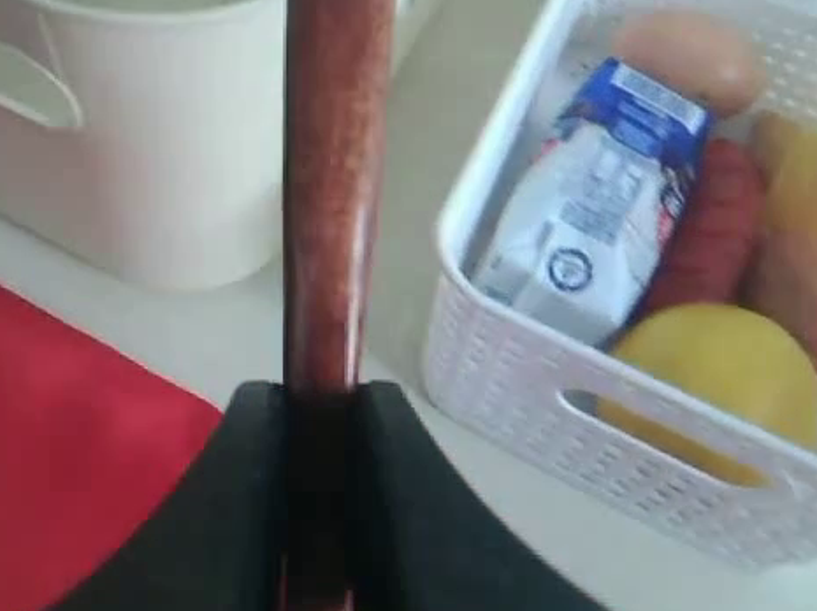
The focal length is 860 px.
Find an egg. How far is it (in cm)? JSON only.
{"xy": [689, 50], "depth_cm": 34.3}
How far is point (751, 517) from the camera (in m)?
0.240
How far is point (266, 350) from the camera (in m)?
0.298
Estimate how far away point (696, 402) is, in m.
0.204
